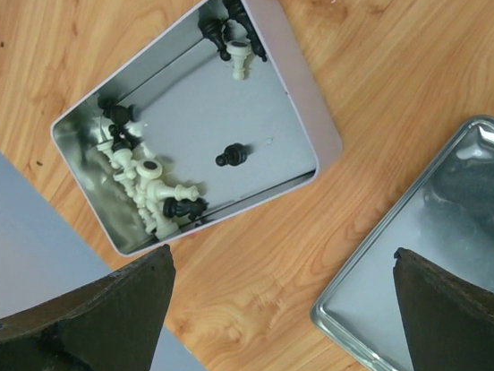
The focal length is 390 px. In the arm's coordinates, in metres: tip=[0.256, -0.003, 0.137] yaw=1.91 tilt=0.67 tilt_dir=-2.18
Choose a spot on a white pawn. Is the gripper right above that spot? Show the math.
White pawn: at (239, 49)
Going straight down, the gripper lands at: (364, 177)
Gap right in the picture ≈ -0.081 m
Gap up in the picture ≈ 0.078 m
Picture right, in the arm's axes = (cos(yaw), sin(yaw)) = (cos(1.91), sin(1.91)) = (-0.333, 0.943)
Picture up, in the arm's axes = (-sin(yaw), cos(yaw)) = (-0.943, -0.333)
Move = gap right × picture right + gap up × picture up = -0.081 × (-0.333, 0.943) + 0.078 × (-0.943, -0.333) = (-0.047, -0.102) m
New position = tip + move = (0.256, -0.003) + (-0.047, -0.102) = (0.209, -0.105) m
Distance to move = √((-0.047)² + (-0.102)²) = 0.112 m
Lined up (within 0.02 m)? 0.112 ≥ 0.02, so no
